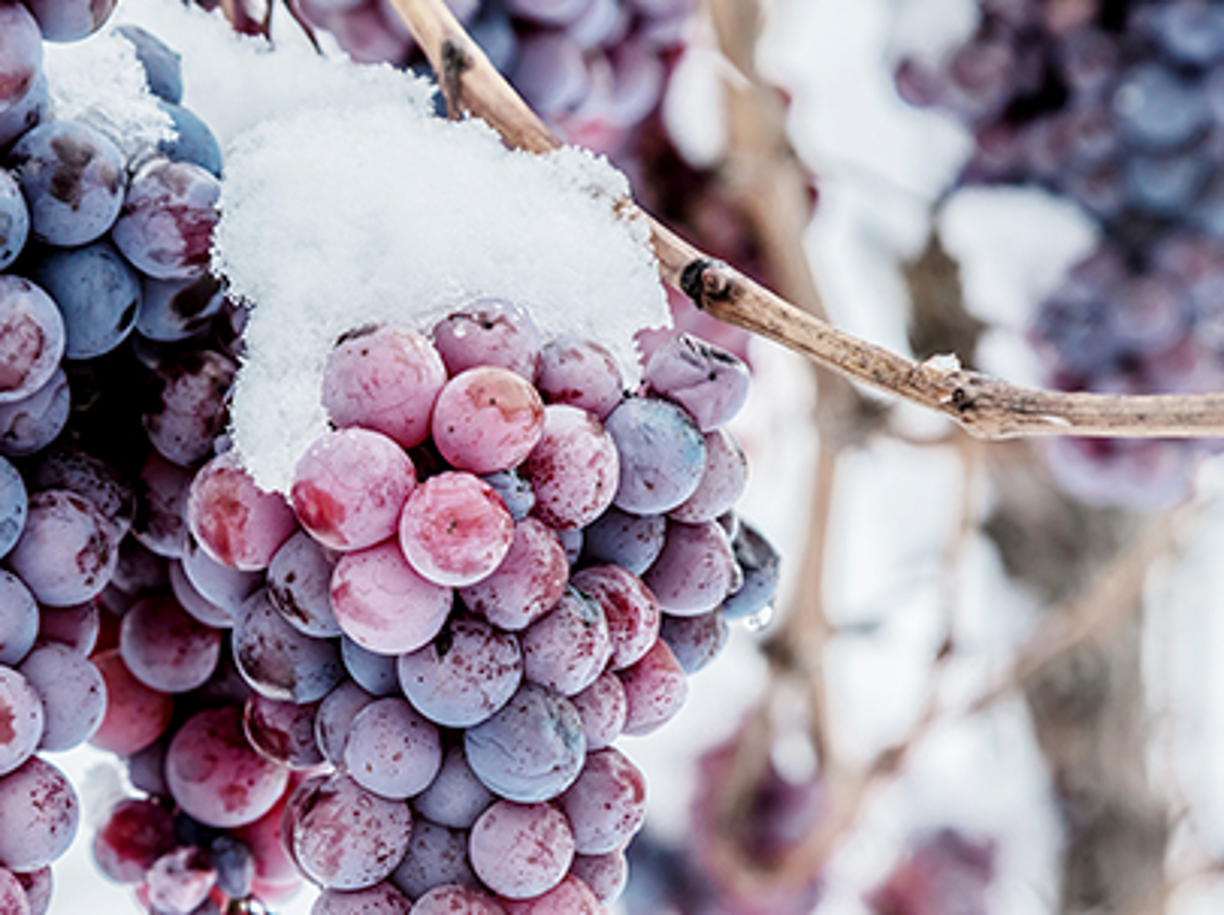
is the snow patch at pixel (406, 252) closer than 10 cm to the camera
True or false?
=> False
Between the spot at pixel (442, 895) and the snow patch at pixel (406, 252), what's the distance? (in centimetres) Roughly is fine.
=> 7 cm
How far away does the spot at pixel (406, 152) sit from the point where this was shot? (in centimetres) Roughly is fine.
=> 23 cm
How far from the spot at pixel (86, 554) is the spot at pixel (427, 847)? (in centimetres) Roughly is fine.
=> 5 cm
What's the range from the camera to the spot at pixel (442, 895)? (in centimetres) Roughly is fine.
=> 21 cm
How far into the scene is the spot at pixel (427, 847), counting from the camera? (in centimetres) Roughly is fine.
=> 22 cm
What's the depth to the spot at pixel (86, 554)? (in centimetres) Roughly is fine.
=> 22 cm
